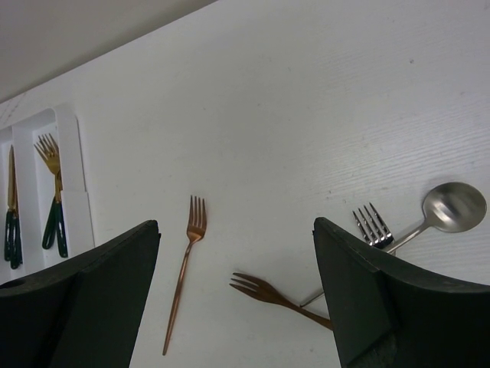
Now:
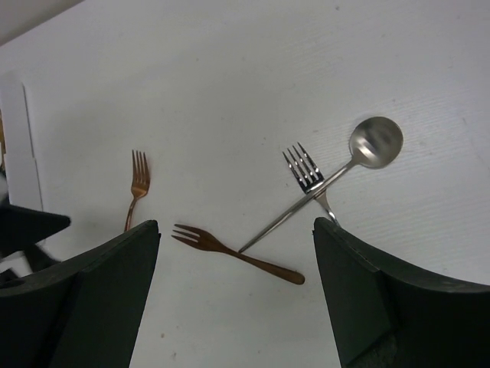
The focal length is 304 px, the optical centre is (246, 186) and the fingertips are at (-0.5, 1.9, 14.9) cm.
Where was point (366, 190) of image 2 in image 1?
[439, 254]
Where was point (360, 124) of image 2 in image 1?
[438, 187]
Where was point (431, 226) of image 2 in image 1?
out of view
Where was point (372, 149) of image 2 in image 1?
[449, 214]
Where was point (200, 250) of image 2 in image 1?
[259, 301]
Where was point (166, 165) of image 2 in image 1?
[224, 212]
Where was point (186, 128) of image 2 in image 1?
[246, 175]
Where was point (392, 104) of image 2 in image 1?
[470, 166]
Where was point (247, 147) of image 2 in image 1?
[311, 200]
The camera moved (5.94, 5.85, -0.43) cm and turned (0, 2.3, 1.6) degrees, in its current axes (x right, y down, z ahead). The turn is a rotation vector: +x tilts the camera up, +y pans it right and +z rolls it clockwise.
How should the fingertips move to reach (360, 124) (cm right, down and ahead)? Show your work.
Match in image 1: (438, 187)
Lens distortion: small
With the camera's turn undone = (438, 187) rotated by (0, -2.3, -1.6) degrees = (421, 182)
Parallax in x = 421 − 360 = 61 px
Pixels from centre = 421 − 246 = 175 px
Depth = (focal length × move right − pixels from centre × move ahead) ÷ parallax = (304 × 5.94 − 175 × (-0.43)) ÷ 61 = (1805.76 − (-75.25)) ÷ 61 = 1881.01 ÷ 61 = 30.8 cm
Right of the camera ≈ 11.7 cm
Down from the camera ≈ -6.3 cm
From the fingertips = (right, down, depth) − fingertips = (11.7, -6.3, 30.8) − (-0.5, 1.9, 14.9) = (12.2, -8.2, 15.9) cm
Between the fingers? no
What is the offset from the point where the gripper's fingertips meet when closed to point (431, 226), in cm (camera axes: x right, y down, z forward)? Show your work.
Match in image 1: out of view, so can't triangulate
Depth ≈ 29.1 cm
Right of the camera ≈ 18.0 cm
Down from the camera ≈ 3.9 cm
From the fingertips = (right, down, depth) − fingertips = (18.0, 3.9, 29.1) − (-0.5, 1.9, 14.9) = (18.5, 2.0, 14.2) cm
Between the fingers? no
